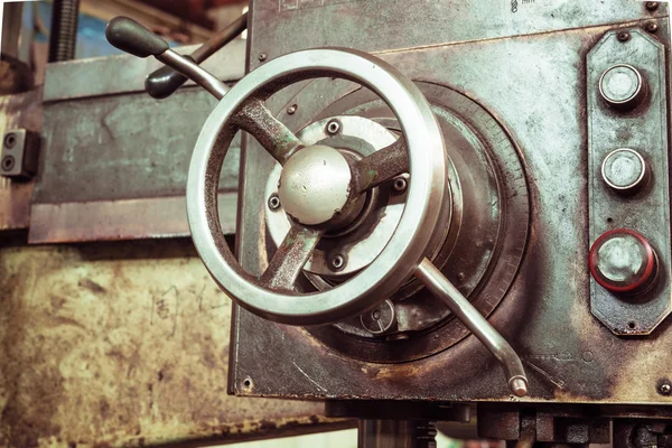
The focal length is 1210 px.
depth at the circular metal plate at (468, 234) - 121 cm
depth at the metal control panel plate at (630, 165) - 115 cm
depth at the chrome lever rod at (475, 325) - 110 cm
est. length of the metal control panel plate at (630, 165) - 29 cm
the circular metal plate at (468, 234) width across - 27 cm
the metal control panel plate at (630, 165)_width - 8 cm
